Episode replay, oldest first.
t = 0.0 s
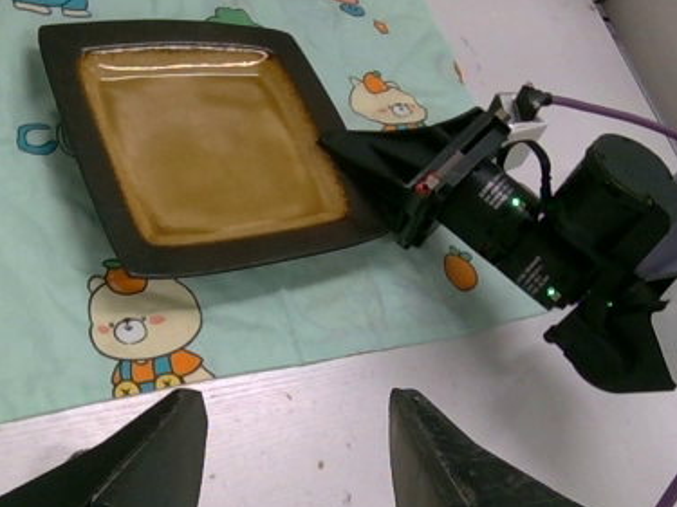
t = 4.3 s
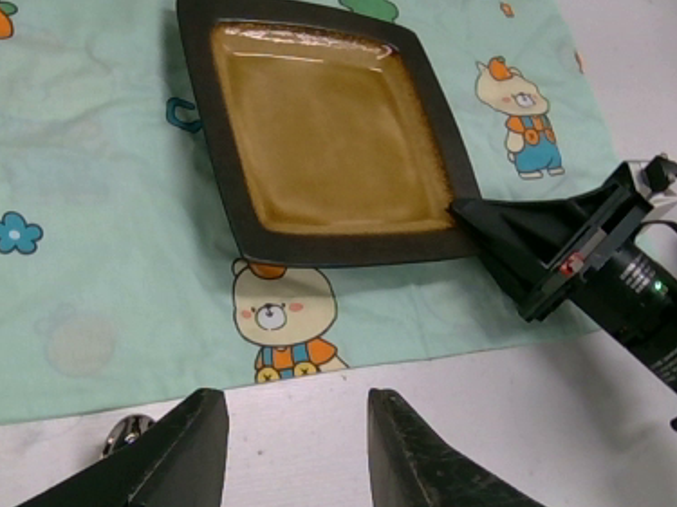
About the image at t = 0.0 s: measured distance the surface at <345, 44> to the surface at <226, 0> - 10.9 centimeters
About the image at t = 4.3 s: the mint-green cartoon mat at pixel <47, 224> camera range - 37.8 centimeters
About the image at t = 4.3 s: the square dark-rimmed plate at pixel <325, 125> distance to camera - 49.3 centimeters
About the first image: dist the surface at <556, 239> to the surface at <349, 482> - 20.9 centimeters
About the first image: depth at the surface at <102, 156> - 43.0 centimeters
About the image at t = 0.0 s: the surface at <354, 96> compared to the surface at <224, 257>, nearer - the surface at <224, 257>
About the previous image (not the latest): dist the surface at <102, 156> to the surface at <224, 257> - 9.6 centimeters
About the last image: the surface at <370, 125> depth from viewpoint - 51.3 centimeters
